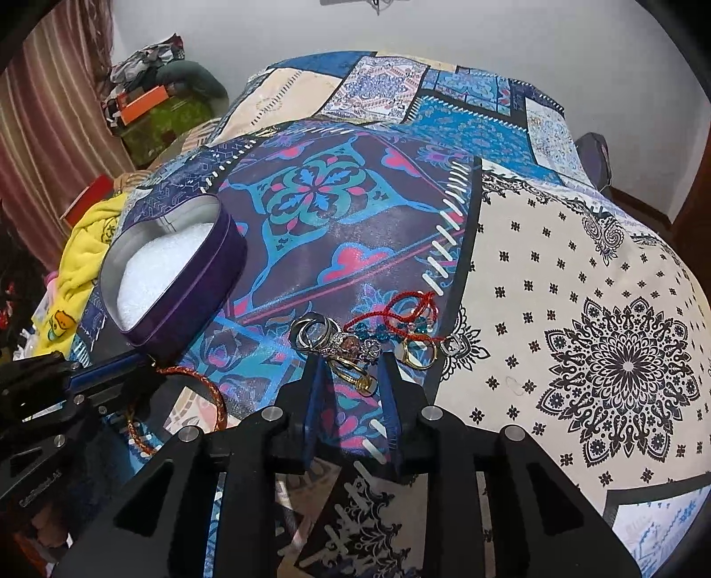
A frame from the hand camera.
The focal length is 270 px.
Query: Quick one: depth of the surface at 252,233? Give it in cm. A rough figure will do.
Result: 17cm
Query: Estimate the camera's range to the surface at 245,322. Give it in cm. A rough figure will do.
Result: 14cm
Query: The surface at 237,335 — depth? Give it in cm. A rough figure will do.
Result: 13cm
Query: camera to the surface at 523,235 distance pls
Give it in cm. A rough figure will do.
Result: 14cm
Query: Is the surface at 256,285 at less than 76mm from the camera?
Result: no
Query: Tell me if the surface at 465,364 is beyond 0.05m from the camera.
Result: yes
